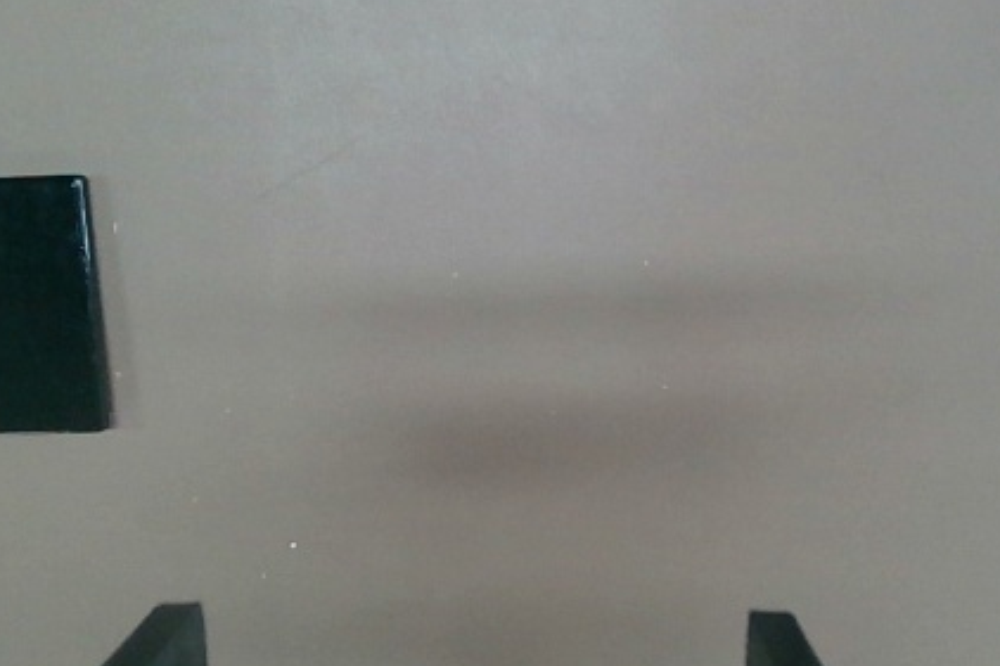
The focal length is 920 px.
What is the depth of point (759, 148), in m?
0.558
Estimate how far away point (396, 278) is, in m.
0.564
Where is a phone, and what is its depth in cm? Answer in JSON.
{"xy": [39, 306], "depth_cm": 55.5}
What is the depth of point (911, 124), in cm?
55.9
